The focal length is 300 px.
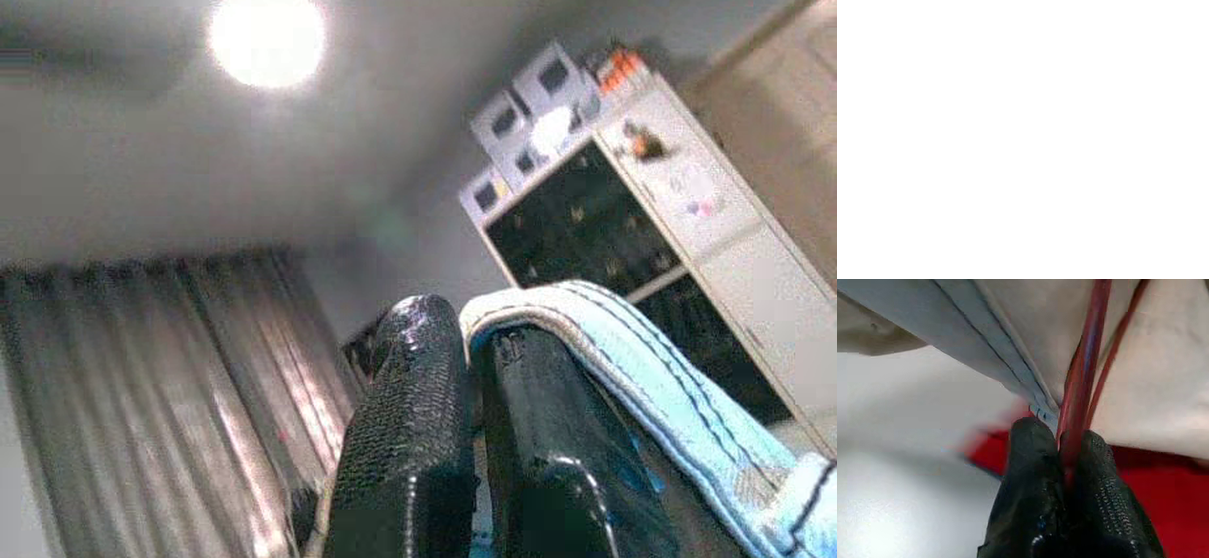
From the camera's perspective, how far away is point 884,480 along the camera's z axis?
28.9 centimetres

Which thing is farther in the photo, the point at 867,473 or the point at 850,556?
the point at 867,473

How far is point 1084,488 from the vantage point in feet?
0.213

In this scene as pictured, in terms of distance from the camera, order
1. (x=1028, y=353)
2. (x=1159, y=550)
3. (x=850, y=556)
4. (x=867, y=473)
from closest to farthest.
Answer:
(x=1159, y=550), (x=1028, y=353), (x=850, y=556), (x=867, y=473)

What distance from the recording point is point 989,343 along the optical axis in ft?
0.267

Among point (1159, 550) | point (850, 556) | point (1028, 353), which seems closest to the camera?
point (1159, 550)

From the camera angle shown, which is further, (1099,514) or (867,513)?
(867,513)

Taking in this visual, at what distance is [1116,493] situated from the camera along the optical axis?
6.2 cm

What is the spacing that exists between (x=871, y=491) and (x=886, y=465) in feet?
0.109

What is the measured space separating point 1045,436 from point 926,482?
0.790 ft

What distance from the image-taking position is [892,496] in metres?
0.274

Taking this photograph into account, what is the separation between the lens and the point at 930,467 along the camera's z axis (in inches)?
12.00

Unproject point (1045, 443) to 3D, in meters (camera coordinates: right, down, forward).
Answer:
(0.005, 0.006, 0.074)

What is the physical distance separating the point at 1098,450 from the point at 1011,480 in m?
0.024

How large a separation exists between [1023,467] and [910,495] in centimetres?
24.0

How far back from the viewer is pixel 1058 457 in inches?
2.88

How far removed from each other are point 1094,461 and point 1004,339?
1.54 inches

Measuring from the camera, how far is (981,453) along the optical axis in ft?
1.040

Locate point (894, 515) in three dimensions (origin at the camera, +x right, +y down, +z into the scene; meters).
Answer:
(-0.109, 0.083, 0.258)

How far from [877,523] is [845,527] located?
2.4 centimetres

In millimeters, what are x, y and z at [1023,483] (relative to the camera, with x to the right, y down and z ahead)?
(0, 14, 62)

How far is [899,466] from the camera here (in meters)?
0.304

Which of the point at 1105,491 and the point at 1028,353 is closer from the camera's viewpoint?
the point at 1105,491
